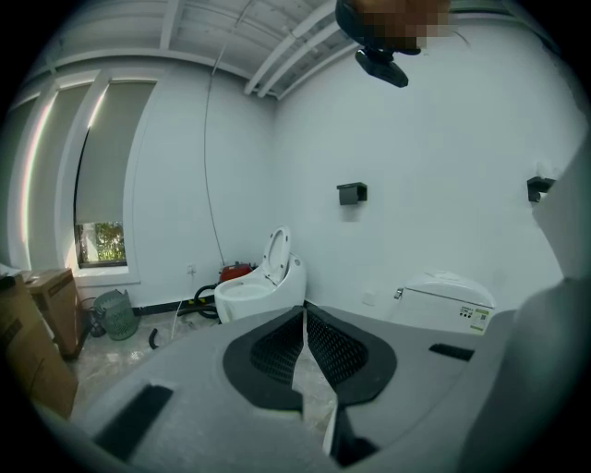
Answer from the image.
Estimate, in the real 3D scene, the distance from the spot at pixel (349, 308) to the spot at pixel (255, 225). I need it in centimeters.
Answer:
125.7 cm
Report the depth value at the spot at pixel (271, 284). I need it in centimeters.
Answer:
98.3 cm
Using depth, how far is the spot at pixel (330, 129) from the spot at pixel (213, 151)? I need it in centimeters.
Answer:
114.9 cm
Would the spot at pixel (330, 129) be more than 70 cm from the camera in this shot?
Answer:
yes
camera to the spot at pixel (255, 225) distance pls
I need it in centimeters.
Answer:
155.1 cm
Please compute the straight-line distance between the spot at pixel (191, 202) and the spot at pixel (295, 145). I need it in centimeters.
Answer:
117.0 cm
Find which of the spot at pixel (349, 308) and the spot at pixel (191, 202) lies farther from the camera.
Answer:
the spot at pixel (191, 202)
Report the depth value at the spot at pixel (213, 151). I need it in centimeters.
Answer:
117.1 cm
